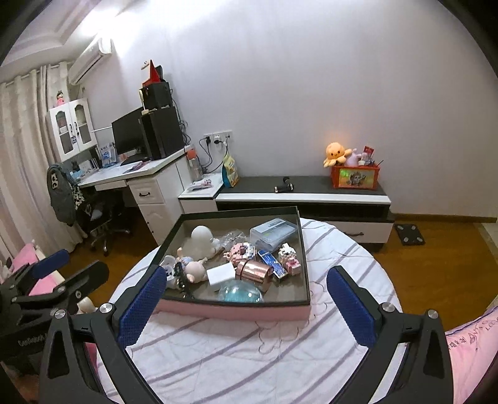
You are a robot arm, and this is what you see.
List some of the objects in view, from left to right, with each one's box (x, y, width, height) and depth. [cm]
1. black computer monitor: [112, 107, 34, 57]; 141.3 cm
2. black computer tower: [141, 107, 44, 53]; 122.5 cm
3. pink storage box: [151, 207, 160, 114]; 28.3 cm
4. white figurine: [182, 226, 39, 35]; 36.8 cm
5. small white box: [207, 262, 29, 29]; 32.2 cm
6. pink block toy: [223, 242, 33, 25]; 36.5 cm
7. rose gold cylinder: [236, 259, 36, 33]; 29.5 cm
8. clear plastic case: [250, 218, 47, 34]; 36.2 cm
9. blue package: [258, 249, 30, 31]; 31.8 cm
10. pink block toy: [283, 258, 18, 18]; 30.4 cm
11. orange octopus plush: [324, 142, 28, 26]; 109.4 cm

